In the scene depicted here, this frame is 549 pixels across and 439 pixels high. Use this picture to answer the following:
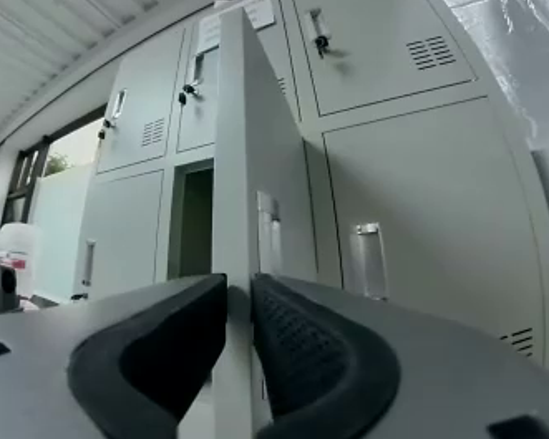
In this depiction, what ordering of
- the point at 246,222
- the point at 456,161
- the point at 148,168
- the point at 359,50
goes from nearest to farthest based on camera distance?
the point at 246,222
the point at 456,161
the point at 359,50
the point at 148,168

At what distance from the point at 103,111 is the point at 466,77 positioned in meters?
2.63

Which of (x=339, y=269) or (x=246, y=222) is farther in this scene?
(x=339, y=269)

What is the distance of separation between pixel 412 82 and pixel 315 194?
0.23 meters

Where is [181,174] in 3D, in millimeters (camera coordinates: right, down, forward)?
(-186, -85, 475)

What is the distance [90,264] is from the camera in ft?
1.67

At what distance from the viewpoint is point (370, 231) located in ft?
1.08

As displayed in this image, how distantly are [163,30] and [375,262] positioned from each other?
1.87m

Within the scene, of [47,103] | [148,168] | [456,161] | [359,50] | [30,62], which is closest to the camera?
[456,161]

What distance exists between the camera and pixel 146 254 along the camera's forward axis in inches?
17.84

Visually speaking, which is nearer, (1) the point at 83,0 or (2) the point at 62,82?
(1) the point at 83,0

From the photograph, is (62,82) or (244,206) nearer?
(244,206)

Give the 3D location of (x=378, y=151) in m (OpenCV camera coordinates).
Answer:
(0.150, -0.090, 0.338)

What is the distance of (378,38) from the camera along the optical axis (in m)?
0.35

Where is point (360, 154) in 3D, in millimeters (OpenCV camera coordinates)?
(125, -88, 346)

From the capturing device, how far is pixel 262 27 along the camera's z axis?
0.44m

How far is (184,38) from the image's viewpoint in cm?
53.5

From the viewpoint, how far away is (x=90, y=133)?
1.98m

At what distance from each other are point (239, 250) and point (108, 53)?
2.17 meters

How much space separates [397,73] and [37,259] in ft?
6.25

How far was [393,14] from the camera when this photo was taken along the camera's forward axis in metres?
0.35

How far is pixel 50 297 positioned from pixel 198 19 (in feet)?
8.11

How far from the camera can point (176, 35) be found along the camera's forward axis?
55.5 cm
